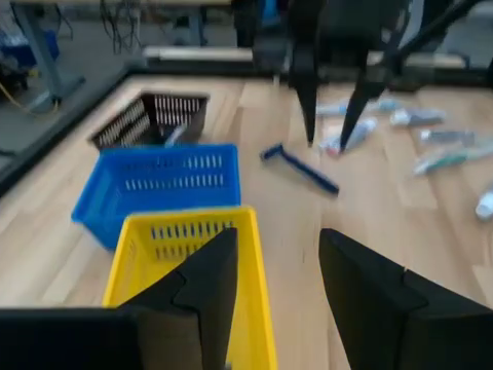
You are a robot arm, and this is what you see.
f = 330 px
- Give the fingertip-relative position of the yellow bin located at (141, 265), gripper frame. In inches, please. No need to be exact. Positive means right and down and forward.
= -4, 4, 6
